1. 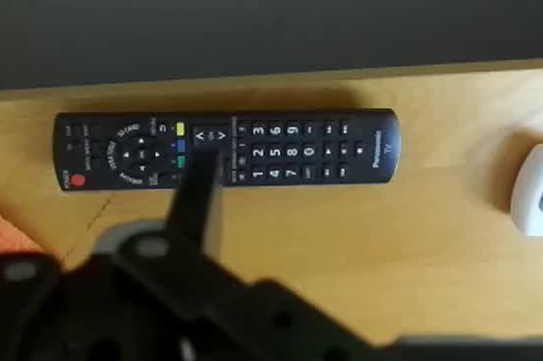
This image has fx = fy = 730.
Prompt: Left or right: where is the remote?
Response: left

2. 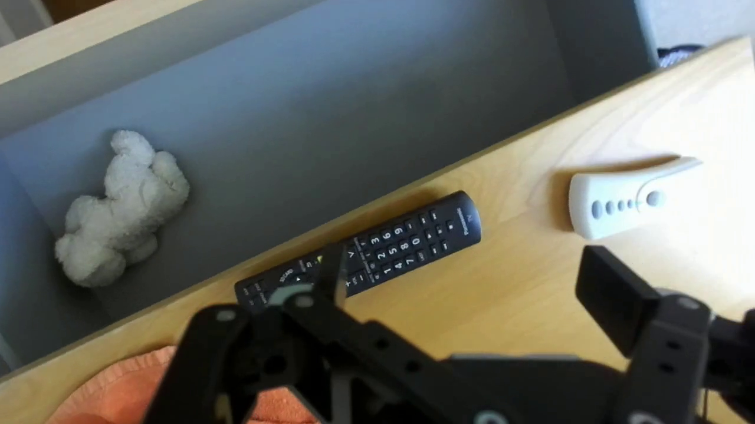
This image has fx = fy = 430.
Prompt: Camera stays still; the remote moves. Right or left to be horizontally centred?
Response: left

